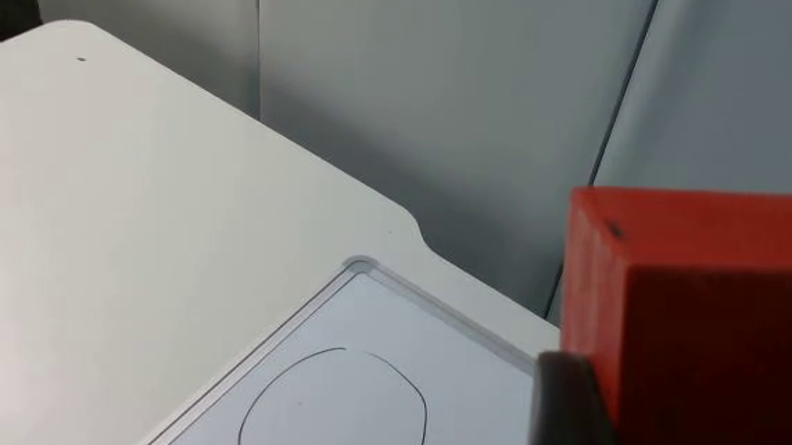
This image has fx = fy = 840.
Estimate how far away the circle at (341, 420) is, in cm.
61.5
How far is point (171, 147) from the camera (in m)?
0.83
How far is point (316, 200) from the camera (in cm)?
81.0
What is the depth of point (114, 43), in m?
0.95
